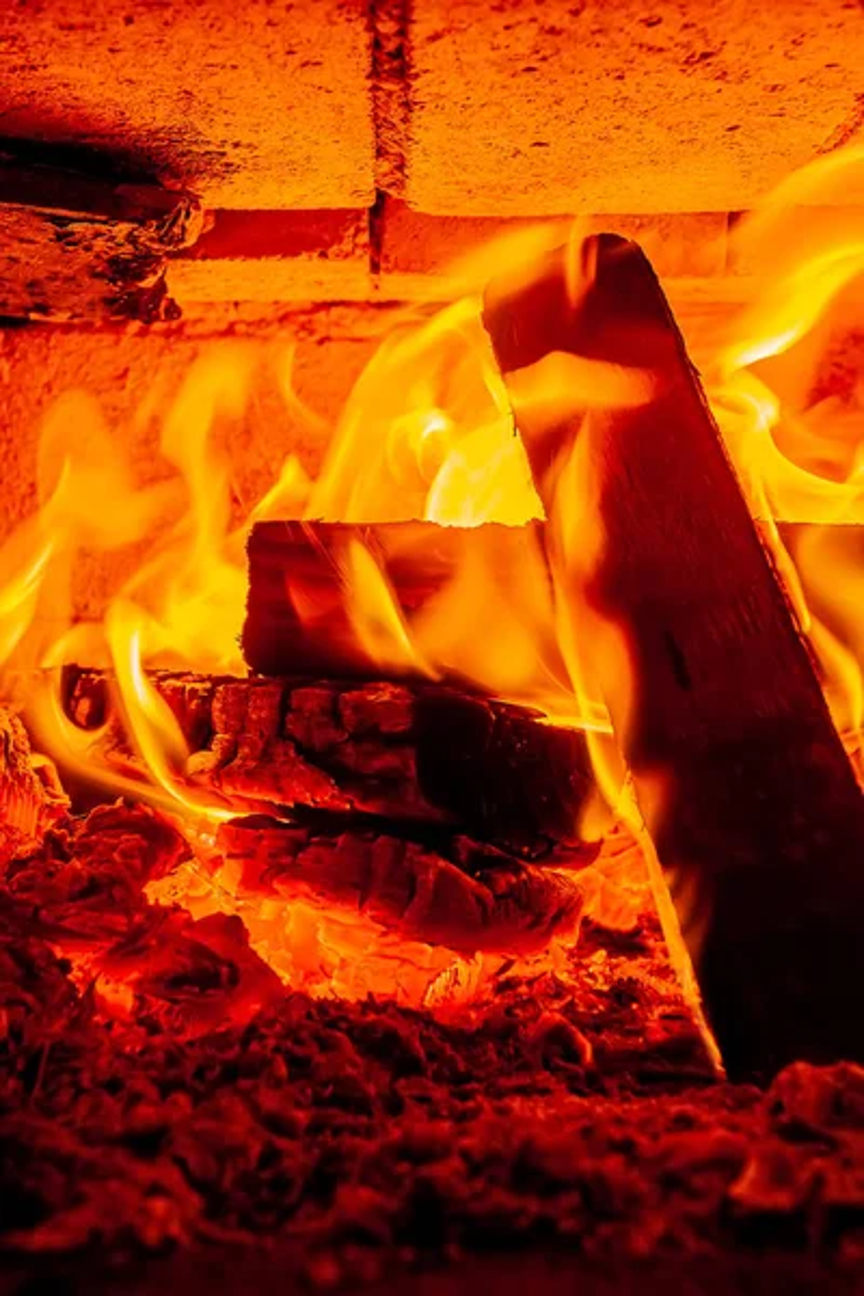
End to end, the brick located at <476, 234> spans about 8.7 inches.
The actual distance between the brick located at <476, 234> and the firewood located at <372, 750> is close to 15.3 inches.
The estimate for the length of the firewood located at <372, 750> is 10.8 inches.
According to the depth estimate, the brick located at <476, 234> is 38.1 inches from the camera.
